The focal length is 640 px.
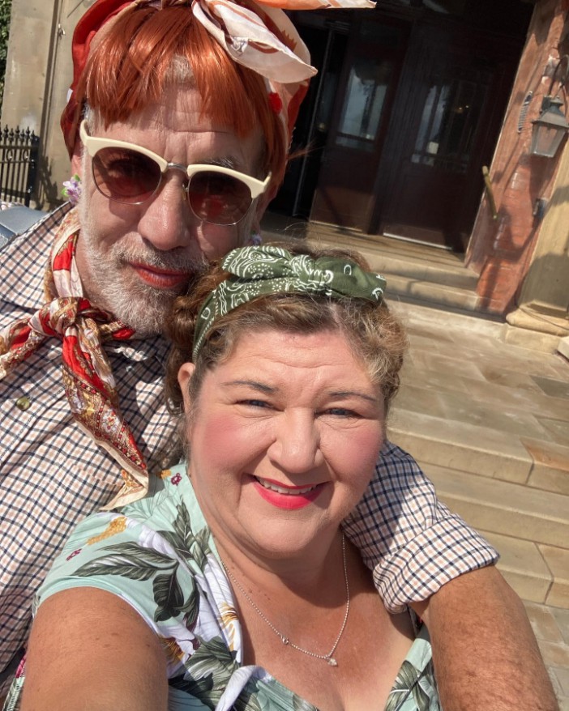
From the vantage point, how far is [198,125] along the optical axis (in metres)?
1.51

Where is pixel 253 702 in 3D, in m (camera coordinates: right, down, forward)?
(-0.06, 0.71, 1.31)

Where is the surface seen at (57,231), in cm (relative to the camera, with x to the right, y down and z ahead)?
(-65, -36, 183)

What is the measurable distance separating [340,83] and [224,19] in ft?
26.2

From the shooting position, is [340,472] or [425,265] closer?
[340,472]

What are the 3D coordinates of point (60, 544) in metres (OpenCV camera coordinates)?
(-0.52, 0.44, 1.50)

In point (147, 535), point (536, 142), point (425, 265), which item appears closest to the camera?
point (147, 535)

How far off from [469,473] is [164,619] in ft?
11.9

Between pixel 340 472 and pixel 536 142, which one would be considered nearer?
pixel 340 472

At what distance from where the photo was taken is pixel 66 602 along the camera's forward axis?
1.21 meters

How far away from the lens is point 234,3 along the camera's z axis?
1530 millimetres

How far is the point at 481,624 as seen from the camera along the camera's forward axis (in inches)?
58.5

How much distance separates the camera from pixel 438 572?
5.19 feet

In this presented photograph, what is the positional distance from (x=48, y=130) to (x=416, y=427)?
6.02m

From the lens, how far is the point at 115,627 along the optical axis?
1164 millimetres

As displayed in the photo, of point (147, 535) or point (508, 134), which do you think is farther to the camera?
point (508, 134)

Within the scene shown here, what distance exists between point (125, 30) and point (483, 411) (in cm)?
425

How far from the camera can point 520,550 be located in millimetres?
4176

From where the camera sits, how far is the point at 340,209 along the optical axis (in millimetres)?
9227

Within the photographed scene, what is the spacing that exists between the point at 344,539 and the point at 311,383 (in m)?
0.61

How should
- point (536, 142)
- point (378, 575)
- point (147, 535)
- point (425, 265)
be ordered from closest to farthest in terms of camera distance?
1. point (147, 535)
2. point (378, 575)
3. point (536, 142)
4. point (425, 265)

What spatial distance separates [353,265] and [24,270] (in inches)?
34.9

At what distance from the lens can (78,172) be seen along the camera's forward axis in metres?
1.80
